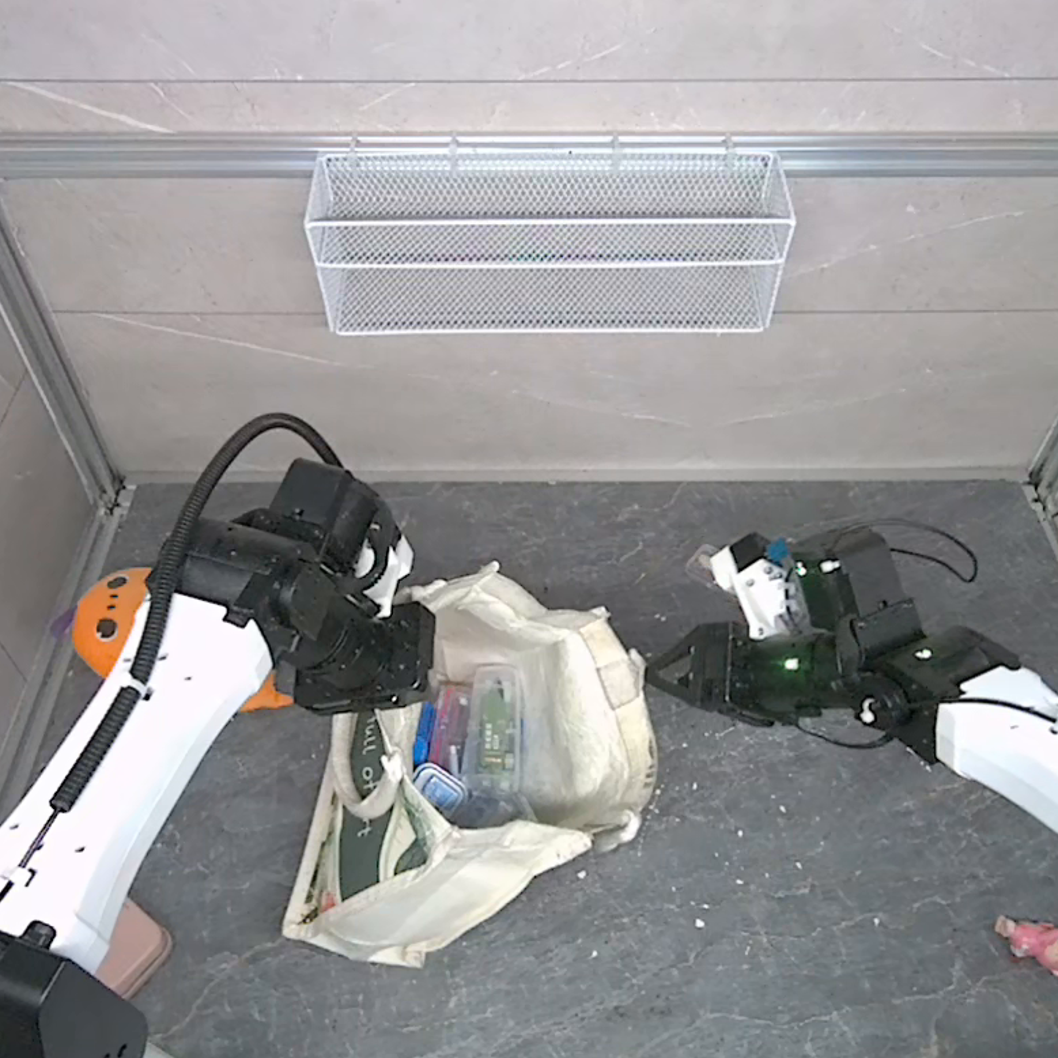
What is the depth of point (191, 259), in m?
1.036
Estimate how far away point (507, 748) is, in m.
0.908
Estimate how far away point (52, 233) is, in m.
1.006
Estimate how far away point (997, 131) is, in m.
0.932
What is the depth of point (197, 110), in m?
0.915
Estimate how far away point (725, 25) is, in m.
0.856
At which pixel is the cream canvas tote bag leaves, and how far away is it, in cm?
(389, 876), 72.2 cm
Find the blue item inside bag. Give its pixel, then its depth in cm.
(445, 747), 92.4 cm
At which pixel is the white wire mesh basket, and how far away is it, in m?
(612, 256), 0.955 m
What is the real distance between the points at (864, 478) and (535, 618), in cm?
60.1
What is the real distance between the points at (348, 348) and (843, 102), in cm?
57.2
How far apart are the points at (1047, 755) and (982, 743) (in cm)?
3.9
